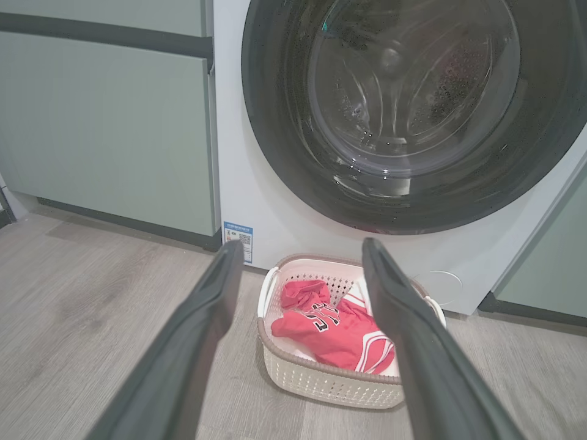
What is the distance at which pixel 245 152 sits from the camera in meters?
0.580

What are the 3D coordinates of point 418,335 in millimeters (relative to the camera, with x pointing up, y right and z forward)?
(-27, 29, 66)

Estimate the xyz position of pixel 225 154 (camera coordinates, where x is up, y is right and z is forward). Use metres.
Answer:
(0.127, -0.129, 0.592)

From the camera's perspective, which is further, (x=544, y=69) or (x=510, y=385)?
(x=510, y=385)

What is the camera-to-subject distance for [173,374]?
61 mm

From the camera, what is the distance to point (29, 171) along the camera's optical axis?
0.763 metres

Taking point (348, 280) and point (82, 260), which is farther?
point (82, 260)

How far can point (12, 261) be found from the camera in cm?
74.9

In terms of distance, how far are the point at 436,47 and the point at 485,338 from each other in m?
0.643

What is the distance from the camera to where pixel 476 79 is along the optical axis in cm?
44.2

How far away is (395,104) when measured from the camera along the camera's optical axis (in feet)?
1.666

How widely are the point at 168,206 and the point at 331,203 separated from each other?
401 mm

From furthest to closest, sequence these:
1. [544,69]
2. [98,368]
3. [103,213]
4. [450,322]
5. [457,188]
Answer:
1. [103,213]
2. [450,322]
3. [98,368]
4. [457,188]
5. [544,69]

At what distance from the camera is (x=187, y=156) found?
0.634m

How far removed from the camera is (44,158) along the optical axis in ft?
2.388

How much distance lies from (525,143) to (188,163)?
607 mm

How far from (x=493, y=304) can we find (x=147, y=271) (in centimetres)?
86.1

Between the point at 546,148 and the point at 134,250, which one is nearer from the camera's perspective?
the point at 546,148

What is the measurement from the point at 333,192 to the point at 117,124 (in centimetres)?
46.3

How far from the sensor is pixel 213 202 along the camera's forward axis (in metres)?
0.683

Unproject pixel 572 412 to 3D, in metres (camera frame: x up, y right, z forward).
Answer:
(-0.396, 0.570, 0.533)

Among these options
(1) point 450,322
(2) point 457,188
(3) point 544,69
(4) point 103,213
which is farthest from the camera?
(4) point 103,213

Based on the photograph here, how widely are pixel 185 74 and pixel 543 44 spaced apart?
0.546 metres
